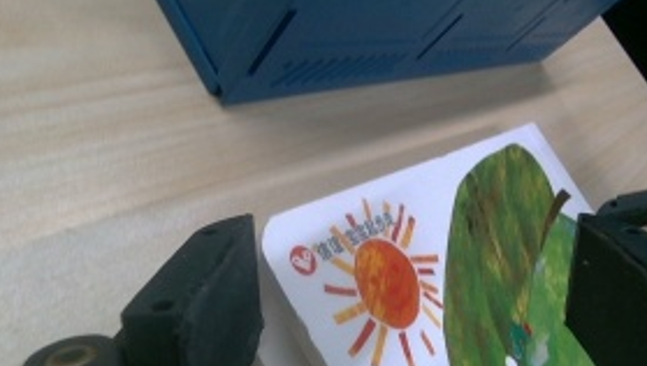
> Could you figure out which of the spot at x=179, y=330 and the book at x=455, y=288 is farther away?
The book at x=455, y=288
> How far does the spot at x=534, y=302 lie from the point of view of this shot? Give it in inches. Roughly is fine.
6 inches
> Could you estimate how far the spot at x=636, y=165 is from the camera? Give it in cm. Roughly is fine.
34 centimetres
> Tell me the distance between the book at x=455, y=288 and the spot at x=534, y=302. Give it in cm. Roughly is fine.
4 centimetres
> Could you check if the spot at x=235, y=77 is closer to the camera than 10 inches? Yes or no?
Yes
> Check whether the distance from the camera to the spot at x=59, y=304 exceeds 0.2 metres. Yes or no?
No
